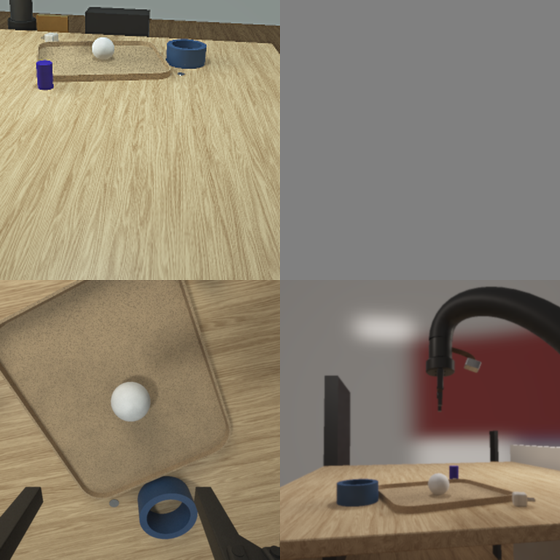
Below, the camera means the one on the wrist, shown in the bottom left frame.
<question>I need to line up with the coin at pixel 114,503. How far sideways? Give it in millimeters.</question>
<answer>33 mm to the left</answer>
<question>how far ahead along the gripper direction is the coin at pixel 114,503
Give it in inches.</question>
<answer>approximately 9.4 in</answer>
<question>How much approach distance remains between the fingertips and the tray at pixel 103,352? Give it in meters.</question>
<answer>approximately 0.231 m</answer>
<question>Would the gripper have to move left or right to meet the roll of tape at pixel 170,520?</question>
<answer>right</answer>
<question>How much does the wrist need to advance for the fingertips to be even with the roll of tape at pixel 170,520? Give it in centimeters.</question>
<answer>approximately 23.0 cm</answer>
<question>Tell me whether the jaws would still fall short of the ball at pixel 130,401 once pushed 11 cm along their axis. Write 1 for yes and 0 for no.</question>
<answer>1</answer>
